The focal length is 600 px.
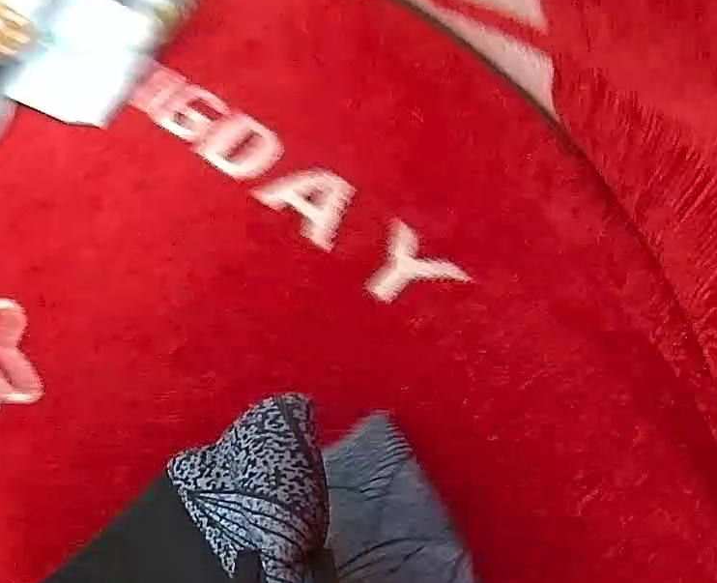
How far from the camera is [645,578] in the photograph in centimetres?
13.7

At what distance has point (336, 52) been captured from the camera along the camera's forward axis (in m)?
0.217

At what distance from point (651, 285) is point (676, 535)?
70mm

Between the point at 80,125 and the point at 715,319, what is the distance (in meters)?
0.261

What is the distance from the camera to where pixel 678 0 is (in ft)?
0.304

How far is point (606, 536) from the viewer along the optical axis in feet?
0.476

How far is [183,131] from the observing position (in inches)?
9.03

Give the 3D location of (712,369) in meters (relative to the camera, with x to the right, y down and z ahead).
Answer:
(0.099, 0.016, 0.144)

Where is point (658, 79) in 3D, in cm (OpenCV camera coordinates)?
(6.9, -5.1, 11.9)

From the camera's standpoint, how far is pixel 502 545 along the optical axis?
0.498 ft

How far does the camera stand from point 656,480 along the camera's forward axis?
0.145m

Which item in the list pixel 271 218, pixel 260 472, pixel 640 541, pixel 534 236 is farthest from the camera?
pixel 271 218

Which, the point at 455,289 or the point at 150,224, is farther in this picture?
the point at 150,224

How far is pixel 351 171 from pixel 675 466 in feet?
0.448

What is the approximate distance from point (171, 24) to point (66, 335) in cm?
14.7

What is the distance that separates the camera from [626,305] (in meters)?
0.163

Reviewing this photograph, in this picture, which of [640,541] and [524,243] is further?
[524,243]

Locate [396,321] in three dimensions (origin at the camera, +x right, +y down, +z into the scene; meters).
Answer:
(0.012, 0.009, 0.181)

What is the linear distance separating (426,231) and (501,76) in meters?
0.061

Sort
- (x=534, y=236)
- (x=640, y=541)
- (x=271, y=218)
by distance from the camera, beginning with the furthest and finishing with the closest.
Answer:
(x=271, y=218), (x=534, y=236), (x=640, y=541)

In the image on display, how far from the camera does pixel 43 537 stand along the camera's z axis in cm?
19.3

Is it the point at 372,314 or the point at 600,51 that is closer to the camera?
the point at 600,51

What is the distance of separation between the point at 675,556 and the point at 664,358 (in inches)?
2.18
